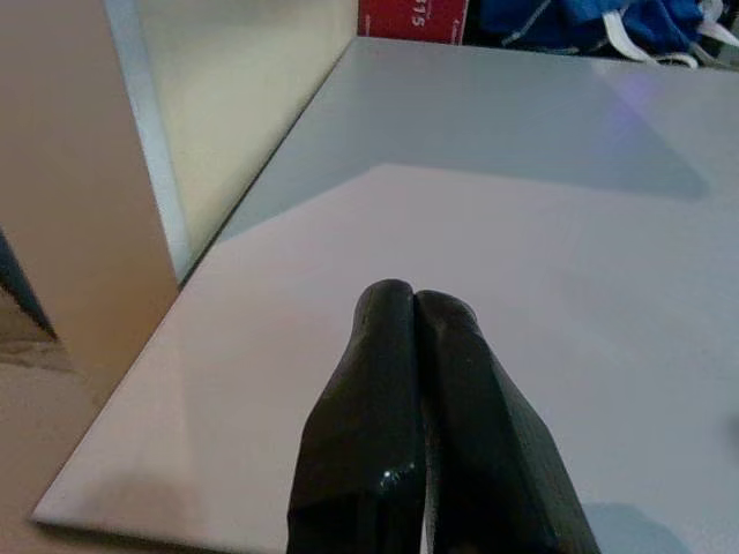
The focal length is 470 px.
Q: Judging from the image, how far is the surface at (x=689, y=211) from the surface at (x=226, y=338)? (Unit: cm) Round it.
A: 31
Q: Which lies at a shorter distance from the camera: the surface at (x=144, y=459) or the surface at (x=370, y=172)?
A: surface at (x=144, y=459)
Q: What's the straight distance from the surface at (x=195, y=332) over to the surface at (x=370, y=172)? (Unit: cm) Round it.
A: 18
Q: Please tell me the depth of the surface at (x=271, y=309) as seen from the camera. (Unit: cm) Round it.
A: 22
